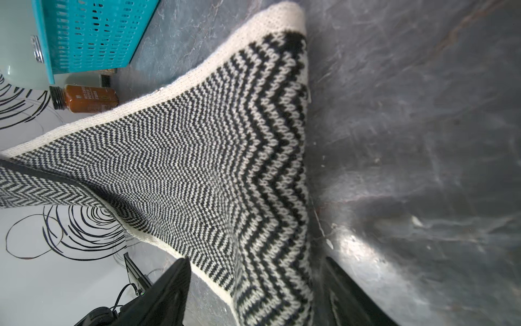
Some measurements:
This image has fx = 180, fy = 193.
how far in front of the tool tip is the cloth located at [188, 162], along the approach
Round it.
4 in in the pointing direction.
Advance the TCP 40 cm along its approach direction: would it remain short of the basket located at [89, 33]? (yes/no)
No
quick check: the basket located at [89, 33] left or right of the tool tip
Pretty sure it's left.
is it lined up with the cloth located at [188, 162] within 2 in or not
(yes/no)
No
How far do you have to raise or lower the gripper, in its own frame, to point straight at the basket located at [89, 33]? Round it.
Go 5 in up.
